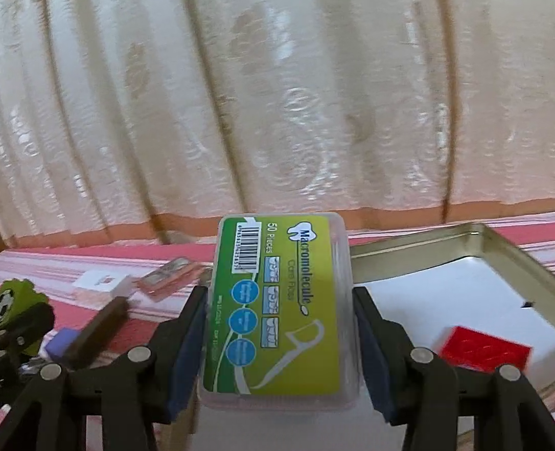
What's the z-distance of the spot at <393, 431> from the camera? 0.151 m
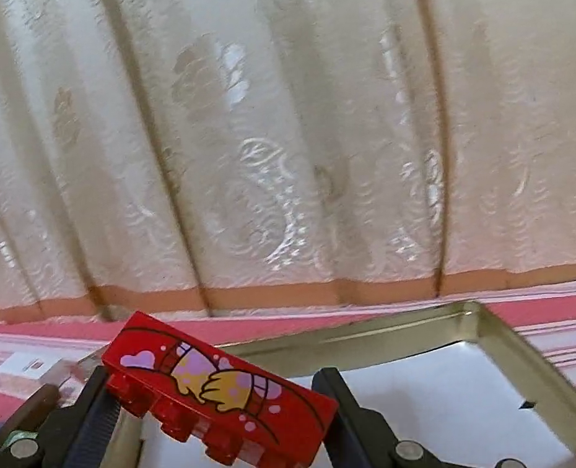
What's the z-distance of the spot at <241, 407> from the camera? 0.083 m
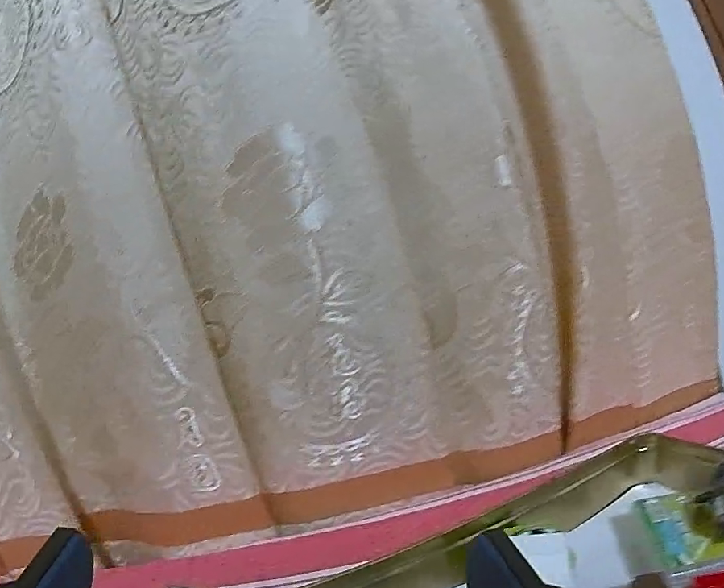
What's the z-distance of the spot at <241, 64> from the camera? 0.330 m
